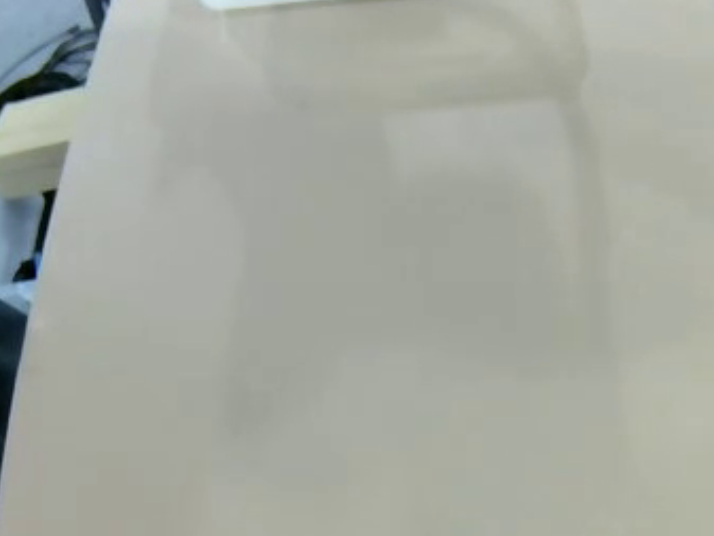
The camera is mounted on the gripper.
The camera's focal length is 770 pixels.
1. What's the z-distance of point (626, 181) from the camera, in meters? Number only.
0.492
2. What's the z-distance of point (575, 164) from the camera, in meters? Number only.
0.504
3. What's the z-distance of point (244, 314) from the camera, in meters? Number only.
0.478
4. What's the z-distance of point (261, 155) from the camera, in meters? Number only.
0.543
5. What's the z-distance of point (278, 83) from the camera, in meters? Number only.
0.578
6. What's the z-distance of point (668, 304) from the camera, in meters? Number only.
0.443
